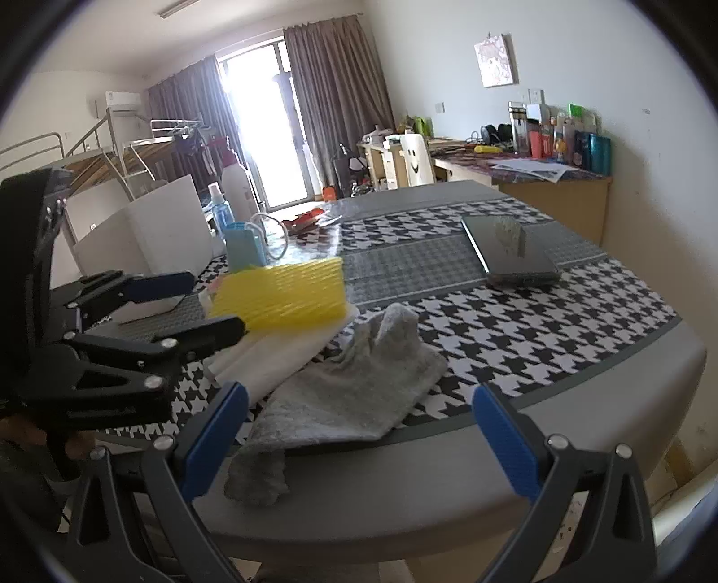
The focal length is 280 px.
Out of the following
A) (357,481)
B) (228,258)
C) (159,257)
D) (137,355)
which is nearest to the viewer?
(137,355)

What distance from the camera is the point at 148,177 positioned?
1521mm

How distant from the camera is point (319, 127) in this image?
3.066 metres

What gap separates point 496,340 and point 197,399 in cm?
23.1

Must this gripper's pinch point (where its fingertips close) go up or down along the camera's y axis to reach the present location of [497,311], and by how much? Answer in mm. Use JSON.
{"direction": "up", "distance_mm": 32}

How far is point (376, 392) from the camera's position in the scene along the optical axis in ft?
0.521

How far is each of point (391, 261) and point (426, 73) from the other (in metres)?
2.404

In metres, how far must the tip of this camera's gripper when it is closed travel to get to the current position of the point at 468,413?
0.066

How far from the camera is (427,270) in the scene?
26.8 centimetres

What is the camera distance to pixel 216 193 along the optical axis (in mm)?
420

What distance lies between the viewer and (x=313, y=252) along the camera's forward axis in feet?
1.179

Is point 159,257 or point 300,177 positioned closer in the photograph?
point 159,257

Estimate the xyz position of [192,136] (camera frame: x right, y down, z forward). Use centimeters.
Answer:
(-181.5, -184.3, 216.0)

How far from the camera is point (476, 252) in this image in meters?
0.257

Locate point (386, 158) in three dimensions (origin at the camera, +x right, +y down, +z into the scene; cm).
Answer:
(19.8, -108.3, 180.7)

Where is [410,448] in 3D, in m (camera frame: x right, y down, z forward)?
(0.027, 0.075, 0.130)

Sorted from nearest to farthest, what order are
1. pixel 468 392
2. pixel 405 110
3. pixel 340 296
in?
1. pixel 468 392
2. pixel 340 296
3. pixel 405 110

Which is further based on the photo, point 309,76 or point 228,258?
point 309,76

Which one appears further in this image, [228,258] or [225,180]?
[225,180]

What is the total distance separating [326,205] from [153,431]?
1.684ft

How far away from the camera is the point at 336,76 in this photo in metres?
2.680

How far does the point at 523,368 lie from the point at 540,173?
2.348 ft

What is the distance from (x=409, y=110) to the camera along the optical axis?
2418 mm

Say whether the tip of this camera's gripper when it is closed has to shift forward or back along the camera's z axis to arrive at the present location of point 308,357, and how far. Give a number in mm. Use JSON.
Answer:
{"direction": "forward", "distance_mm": 60}

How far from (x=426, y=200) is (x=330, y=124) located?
3450 millimetres

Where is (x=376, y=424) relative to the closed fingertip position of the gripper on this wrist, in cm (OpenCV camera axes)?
(0.8, 2.8, 1.2)

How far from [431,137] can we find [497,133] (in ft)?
4.350
